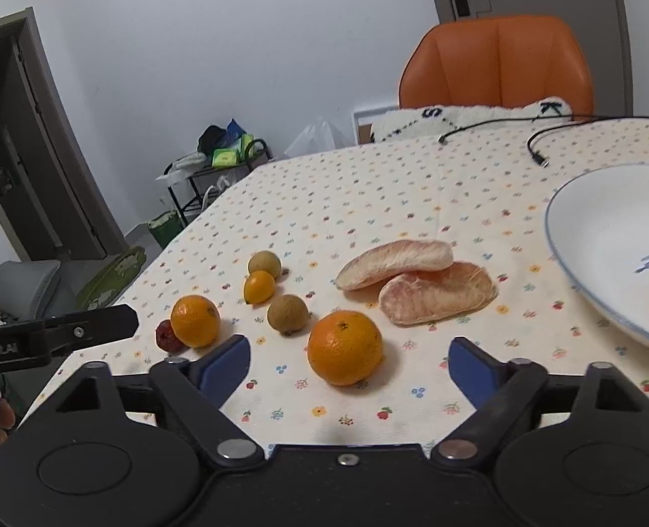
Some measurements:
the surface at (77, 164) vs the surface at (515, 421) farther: surface at (77, 164)
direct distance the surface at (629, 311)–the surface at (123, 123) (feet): 9
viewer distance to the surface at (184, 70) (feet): 6
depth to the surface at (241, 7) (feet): 5
